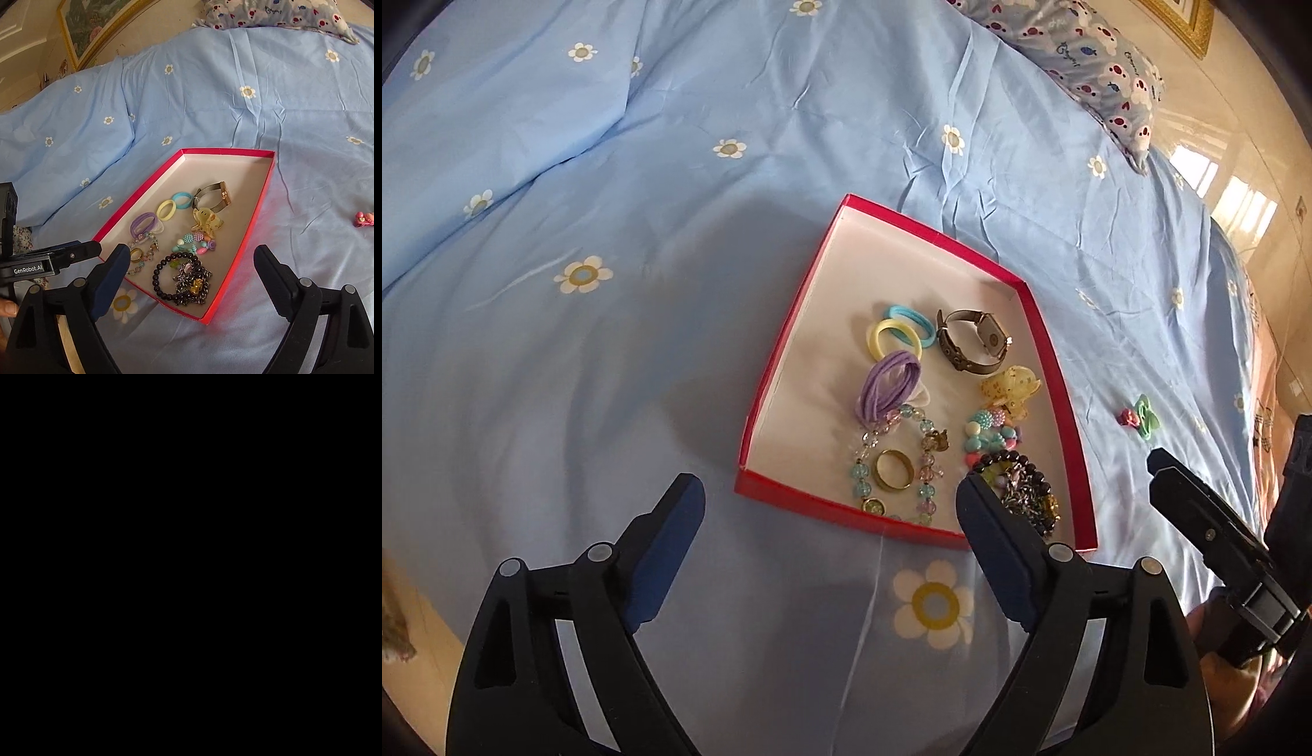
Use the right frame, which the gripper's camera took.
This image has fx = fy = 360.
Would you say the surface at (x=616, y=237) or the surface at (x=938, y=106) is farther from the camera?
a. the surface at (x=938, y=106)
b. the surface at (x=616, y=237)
a.
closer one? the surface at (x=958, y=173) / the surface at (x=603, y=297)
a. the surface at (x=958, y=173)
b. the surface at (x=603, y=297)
b.
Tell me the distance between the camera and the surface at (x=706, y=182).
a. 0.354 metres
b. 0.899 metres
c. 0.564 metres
a.
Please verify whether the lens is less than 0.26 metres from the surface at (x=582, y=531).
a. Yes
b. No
a.
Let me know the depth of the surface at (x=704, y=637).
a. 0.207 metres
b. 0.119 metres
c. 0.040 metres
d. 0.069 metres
b.
